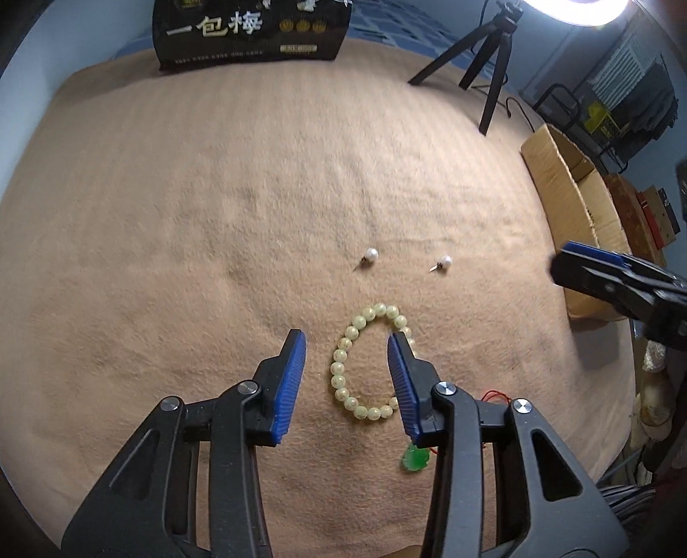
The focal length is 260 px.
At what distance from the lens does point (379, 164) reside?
204mm

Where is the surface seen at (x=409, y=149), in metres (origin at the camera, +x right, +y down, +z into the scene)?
(0.060, -0.113, 0.222)

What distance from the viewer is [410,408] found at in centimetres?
7.6

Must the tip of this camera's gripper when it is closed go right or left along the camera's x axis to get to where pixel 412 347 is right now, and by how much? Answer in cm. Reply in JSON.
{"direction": "right", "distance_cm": 4.2}

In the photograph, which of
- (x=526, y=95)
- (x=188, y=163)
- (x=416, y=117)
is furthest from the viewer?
(x=526, y=95)

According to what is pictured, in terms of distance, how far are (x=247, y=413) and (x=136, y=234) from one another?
0.481 feet

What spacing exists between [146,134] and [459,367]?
0.315 meters

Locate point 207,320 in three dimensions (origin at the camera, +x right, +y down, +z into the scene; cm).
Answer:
(-7.6, 2.7, 13.1)

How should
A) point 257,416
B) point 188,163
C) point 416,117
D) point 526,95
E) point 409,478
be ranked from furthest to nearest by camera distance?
1. point 526,95
2. point 416,117
3. point 188,163
4. point 409,478
5. point 257,416

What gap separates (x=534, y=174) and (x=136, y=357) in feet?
1.441

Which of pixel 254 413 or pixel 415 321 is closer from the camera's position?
pixel 254 413

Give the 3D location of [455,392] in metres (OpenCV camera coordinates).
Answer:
(0.036, 0.039, 0.074)

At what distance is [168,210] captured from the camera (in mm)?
147

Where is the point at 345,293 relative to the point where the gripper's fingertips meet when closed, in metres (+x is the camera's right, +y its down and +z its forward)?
(0.001, -0.022, 0.026)

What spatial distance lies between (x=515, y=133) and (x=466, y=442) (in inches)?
17.97

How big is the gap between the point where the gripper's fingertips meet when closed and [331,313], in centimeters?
2.4

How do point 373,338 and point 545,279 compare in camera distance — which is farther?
point 545,279

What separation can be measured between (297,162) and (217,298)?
114mm

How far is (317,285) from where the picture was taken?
0.155 meters

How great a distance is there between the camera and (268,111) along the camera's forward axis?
0.660 feet

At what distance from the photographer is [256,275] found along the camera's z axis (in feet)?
0.485

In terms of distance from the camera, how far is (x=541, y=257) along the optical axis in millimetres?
219

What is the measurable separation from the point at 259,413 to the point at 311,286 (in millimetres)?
94

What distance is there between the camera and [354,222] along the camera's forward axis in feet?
0.579

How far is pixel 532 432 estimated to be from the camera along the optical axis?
0.168 ft

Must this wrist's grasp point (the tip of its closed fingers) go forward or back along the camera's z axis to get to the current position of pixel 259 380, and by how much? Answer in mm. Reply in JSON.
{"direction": "back", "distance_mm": 50}

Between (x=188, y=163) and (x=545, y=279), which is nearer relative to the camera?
(x=188, y=163)
